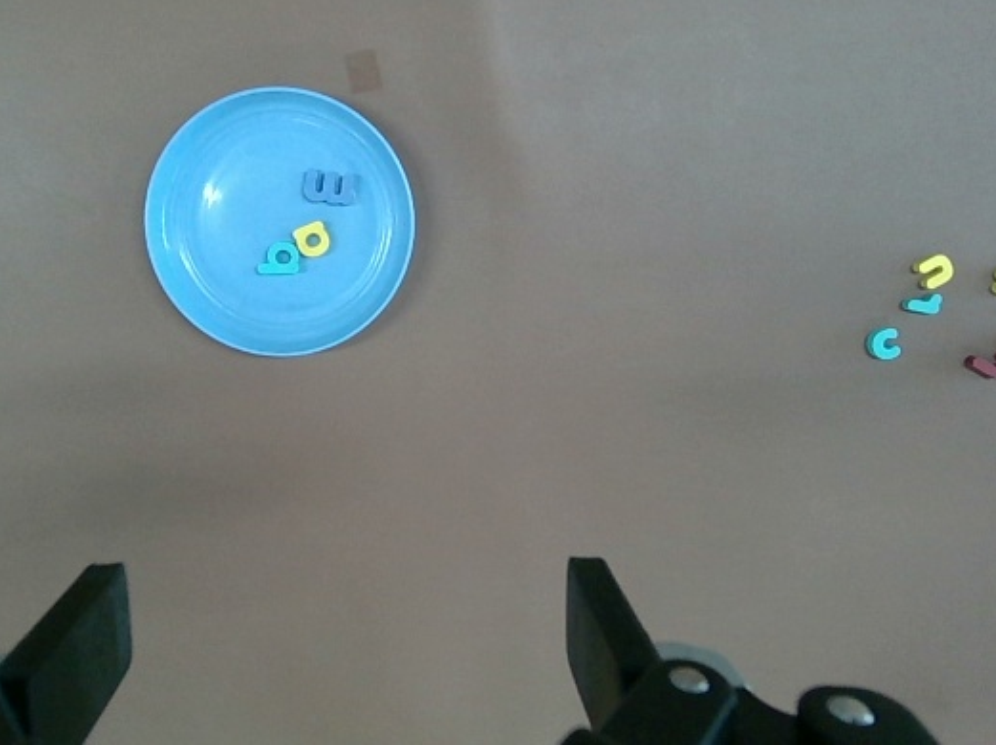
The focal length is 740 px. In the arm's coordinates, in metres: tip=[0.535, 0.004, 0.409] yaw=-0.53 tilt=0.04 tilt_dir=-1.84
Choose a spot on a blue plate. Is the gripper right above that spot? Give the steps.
Blue plate: at (228, 195)
Spot straight below the gripper: (379, 312)
Gap right in the image ≈ -0.112 m
Gap up in the image ≈ 0.088 m
Image right, in the arm's axes = (cos(yaw), sin(yaw)) = (cos(-0.53), sin(-0.53)) = (0.863, -0.506)
Image up, in the arm's axes = (-sin(yaw), cos(yaw)) = (0.506, 0.863)
Move = gap right × image right + gap up × image up = -0.112 × (0.863, -0.506) + 0.088 × (0.506, 0.863) = (-0.052, 0.133) m
Goal = tip + move = (0.535, 0.004) + (-0.052, 0.133) = (0.483, 0.137) m
Length of the move = √((-0.052)² + 0.133²) = 0.143 m
Lined up (within 0.02 m)? 0.143 ≥ 0.02, so no
